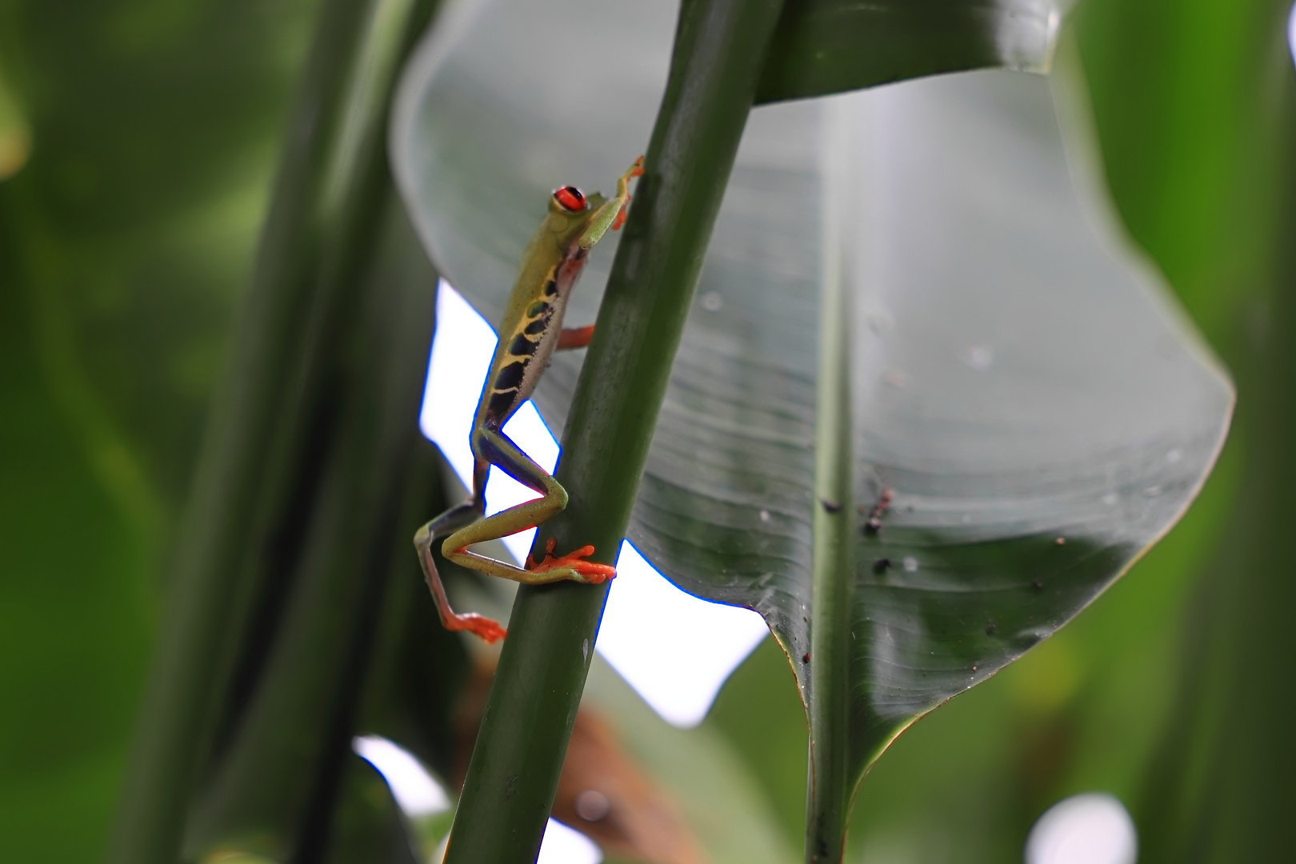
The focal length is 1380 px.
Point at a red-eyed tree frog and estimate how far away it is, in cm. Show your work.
Position in the image: (507, 398)
Edges: (472, 631), (573, 188)
Span in pixels = sqrt((573 - 472)**2 + (631 - 188)**2) = 454 px
True span ~ 7.6 cm
Depth = focal length * true span / span in pixels = 1380 * 7.6 / 454 = 23.1 cm
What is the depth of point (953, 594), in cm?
19.2
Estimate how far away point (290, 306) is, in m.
0.250
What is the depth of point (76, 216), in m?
0.330
